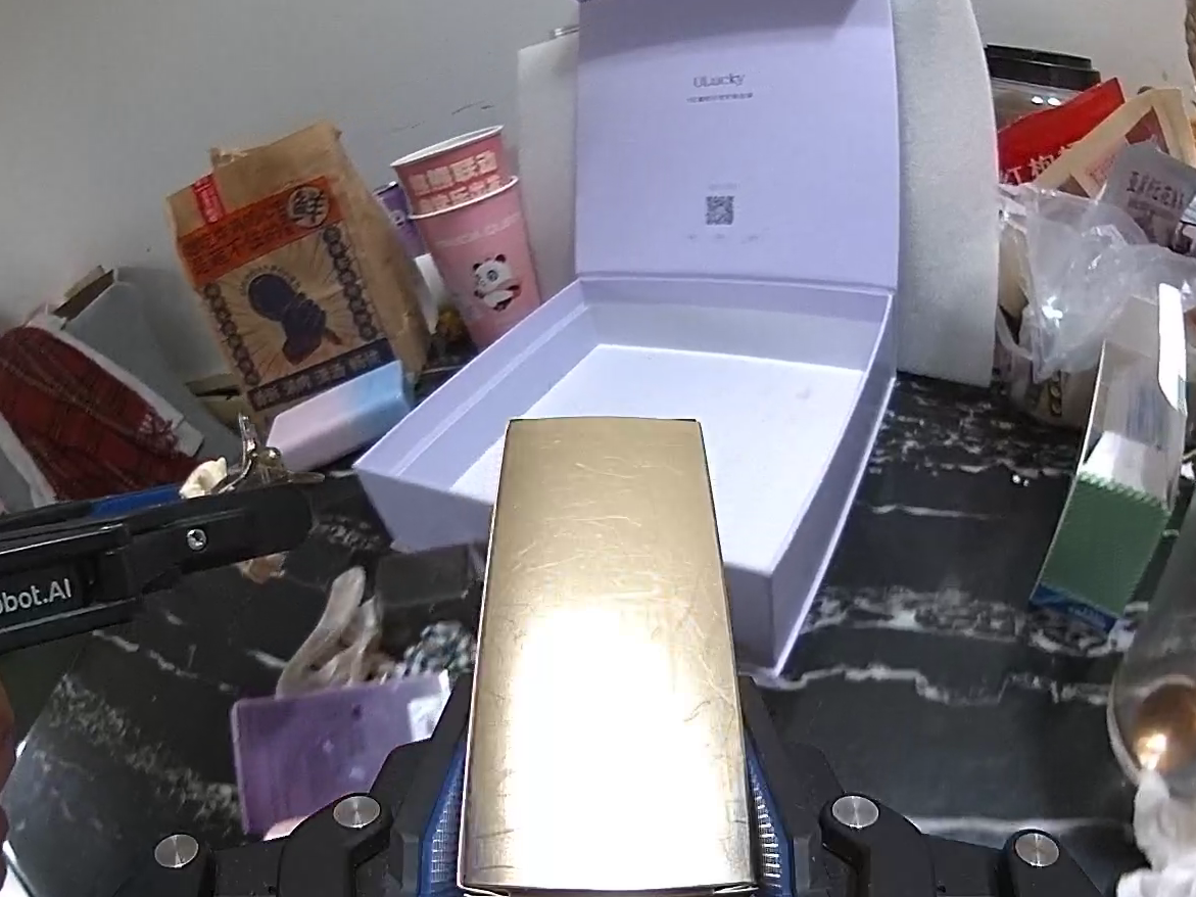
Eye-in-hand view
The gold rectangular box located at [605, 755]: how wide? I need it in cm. About 4.2 cm across.
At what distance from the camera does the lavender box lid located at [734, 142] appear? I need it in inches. I'd estimate 13.0 in.
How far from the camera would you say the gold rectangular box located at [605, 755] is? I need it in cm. The camera is 8.9 cm from the gold rectangular box located at [605, 755].
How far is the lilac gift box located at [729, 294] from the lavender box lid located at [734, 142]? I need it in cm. That's roughly 10.0 cm.
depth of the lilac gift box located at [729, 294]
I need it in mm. Roughly 372 mm.
